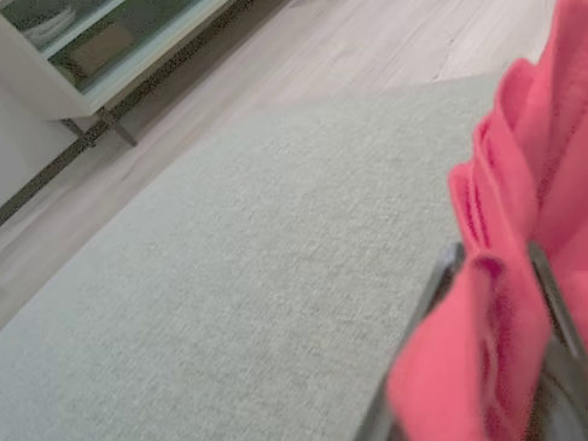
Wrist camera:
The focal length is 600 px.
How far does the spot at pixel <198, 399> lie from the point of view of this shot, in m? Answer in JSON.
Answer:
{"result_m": 0.263}
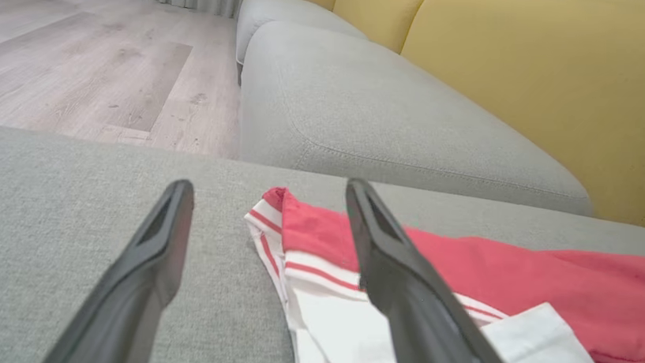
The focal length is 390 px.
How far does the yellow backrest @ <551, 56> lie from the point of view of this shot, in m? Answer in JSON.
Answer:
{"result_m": 0.898}
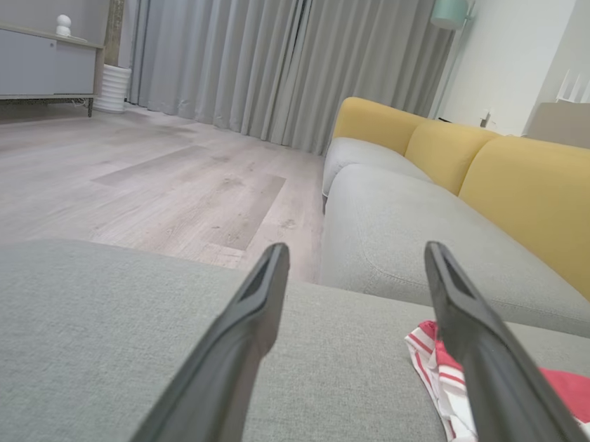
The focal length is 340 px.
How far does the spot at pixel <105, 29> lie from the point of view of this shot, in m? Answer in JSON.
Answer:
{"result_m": 2.856}
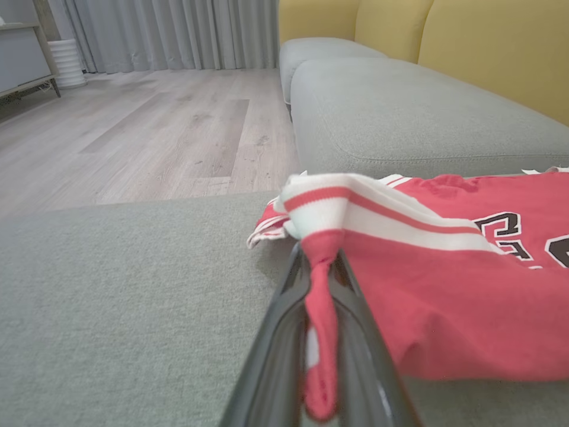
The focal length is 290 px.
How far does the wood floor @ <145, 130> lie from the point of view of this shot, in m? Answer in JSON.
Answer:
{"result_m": 1.624}
